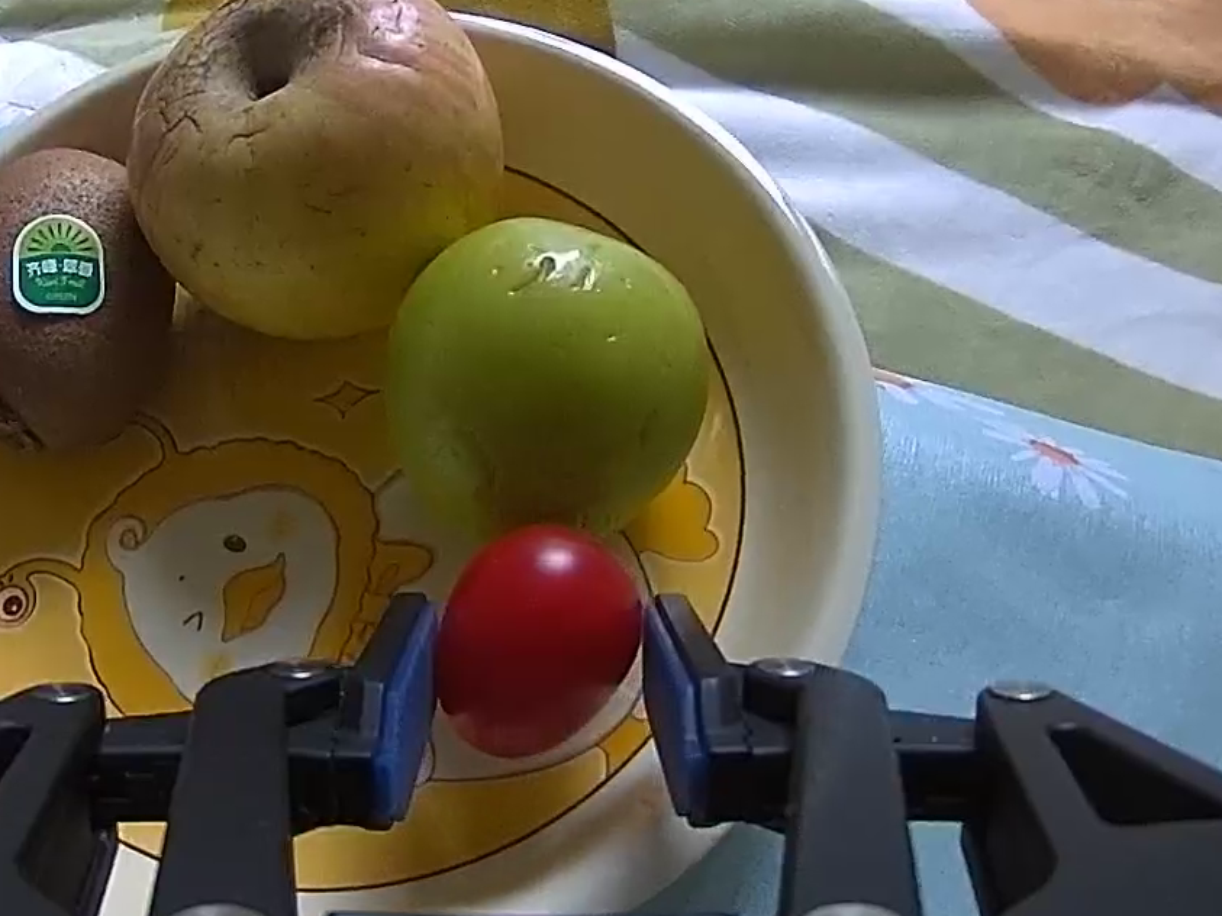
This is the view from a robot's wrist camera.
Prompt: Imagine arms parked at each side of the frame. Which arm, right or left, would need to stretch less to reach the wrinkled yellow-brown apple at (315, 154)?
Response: left

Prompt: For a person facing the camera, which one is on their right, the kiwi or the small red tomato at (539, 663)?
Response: the kiwi

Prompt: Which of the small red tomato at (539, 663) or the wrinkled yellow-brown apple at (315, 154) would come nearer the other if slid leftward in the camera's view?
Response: the small red tomato

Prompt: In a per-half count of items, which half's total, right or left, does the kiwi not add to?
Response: right

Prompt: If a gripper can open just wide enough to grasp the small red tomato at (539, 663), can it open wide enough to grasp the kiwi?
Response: no

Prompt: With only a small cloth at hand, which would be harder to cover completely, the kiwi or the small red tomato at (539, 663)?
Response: the kiwi

